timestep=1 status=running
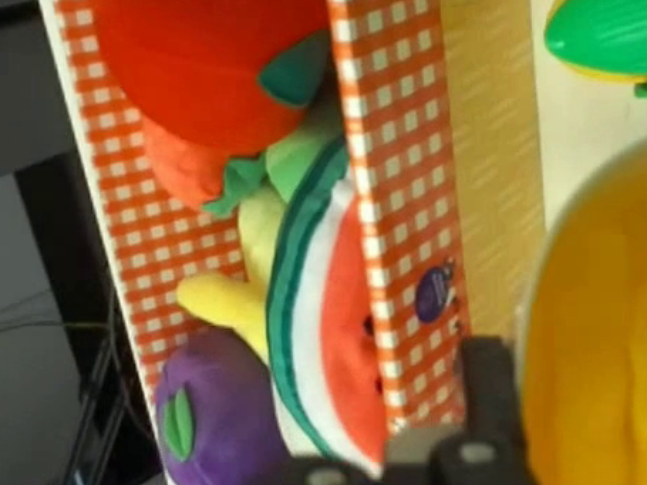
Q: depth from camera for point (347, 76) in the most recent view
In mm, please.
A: 295mm
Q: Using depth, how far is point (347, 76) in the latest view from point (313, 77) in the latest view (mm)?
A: 60mm
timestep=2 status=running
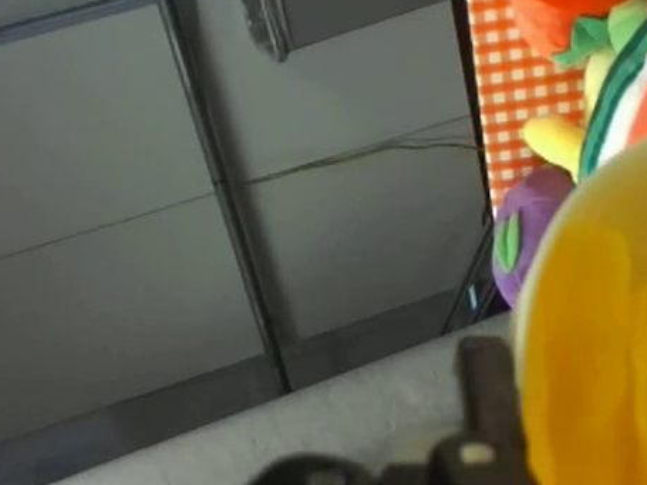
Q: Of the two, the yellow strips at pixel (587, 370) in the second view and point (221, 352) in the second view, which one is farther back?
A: point (221, 352) in the second view
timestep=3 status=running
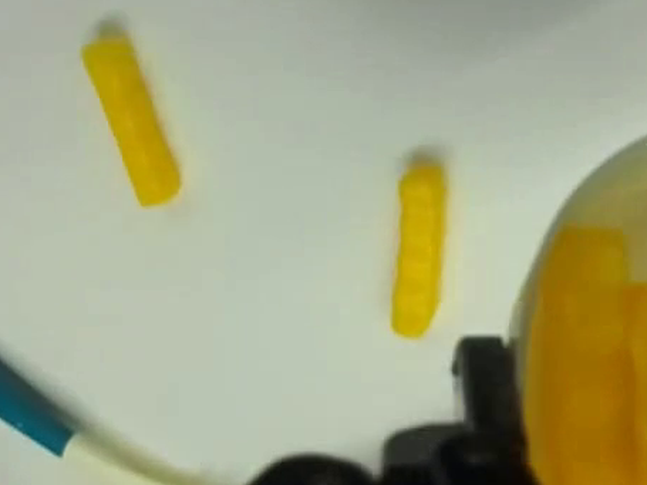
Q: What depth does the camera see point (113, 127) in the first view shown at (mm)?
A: 460mm
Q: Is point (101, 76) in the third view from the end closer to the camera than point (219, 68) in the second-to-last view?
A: yep
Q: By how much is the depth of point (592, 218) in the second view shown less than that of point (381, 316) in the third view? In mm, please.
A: 163mm
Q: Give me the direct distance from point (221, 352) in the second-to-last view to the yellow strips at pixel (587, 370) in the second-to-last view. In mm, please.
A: 3269mm
